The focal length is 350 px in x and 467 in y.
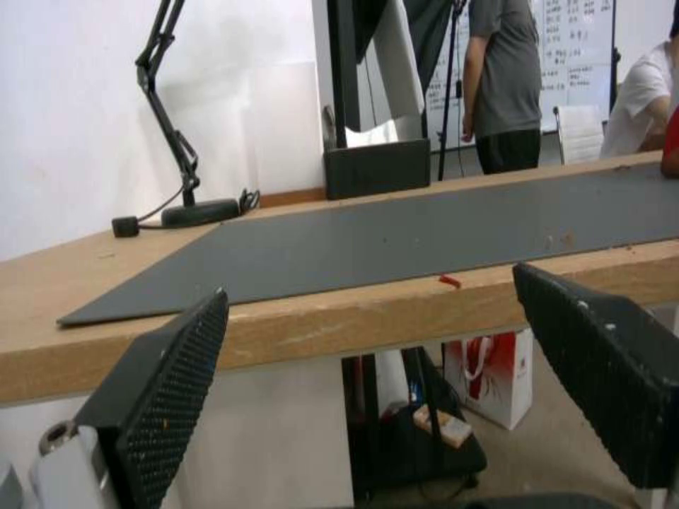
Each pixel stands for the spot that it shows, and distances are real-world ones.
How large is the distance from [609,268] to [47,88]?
1.072 m

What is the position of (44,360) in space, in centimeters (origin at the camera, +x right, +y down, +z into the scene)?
(-18.6, 4.9, 21.4)

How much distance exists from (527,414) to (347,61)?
1168 millimetres

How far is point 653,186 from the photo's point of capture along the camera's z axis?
435mm

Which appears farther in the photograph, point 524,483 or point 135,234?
point 524,483

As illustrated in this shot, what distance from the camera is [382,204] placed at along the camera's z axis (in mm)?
573

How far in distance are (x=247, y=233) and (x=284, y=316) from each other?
27.7cm

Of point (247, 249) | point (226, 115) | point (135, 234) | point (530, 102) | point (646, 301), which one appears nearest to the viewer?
point (646, 301)

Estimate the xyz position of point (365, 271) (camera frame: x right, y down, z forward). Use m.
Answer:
(0.018, 0.008, 0.266)

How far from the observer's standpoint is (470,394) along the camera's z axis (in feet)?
4.443

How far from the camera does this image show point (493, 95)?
4.641 ft

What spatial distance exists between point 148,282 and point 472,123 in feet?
4.917

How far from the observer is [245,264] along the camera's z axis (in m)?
0.324

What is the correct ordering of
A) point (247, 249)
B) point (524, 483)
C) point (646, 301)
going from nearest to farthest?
point (646, 301) → point (247, 249) → point (524, 483)

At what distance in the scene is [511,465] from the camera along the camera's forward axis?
1.161m

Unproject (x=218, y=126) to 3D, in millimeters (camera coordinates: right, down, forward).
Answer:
(-289, -228, 803)

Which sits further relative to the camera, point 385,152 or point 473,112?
point 473,112

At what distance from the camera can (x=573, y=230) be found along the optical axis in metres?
0.299

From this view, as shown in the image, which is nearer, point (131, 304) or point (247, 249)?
point (131, 304)

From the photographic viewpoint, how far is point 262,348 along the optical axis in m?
0.228

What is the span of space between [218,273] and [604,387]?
27.9 cm

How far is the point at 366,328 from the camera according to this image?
8.91 inches

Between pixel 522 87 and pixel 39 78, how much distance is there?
1.558 m
